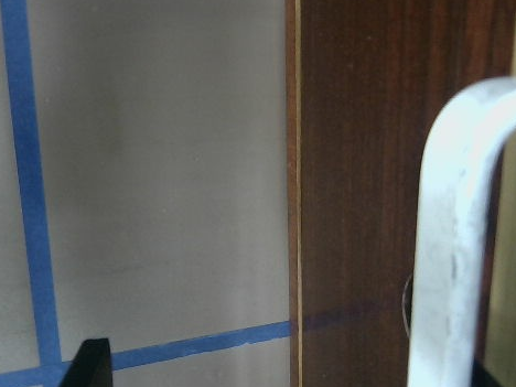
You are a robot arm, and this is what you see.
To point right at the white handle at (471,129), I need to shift forty-five millimetres right and seventy millimetres up.
